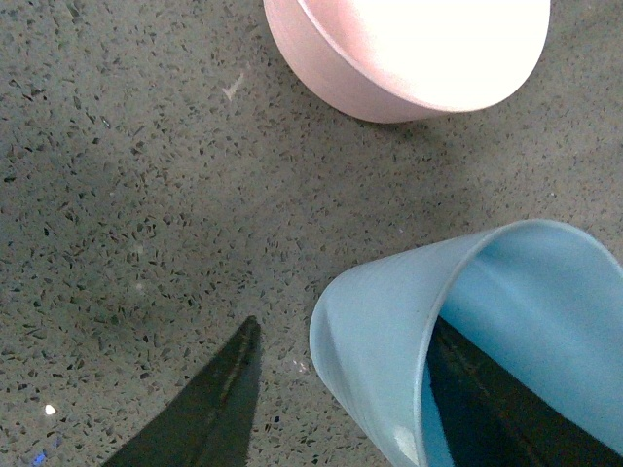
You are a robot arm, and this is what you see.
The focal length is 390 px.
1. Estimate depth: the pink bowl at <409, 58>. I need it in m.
0.179
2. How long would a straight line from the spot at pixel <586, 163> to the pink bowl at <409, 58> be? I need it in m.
0.137
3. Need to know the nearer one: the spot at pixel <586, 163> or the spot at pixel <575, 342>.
spot at pixel <575, 342>
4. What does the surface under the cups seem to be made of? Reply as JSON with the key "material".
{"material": "speckled stone or concrete"}
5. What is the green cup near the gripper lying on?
The cup there is light blue, not green; it's on a speckled grey surface.
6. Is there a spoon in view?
No, there's no spoon.
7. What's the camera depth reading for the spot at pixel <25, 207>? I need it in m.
0.119
